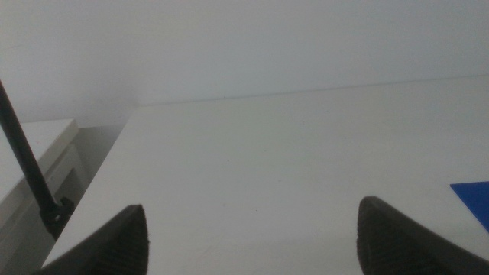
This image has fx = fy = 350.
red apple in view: No
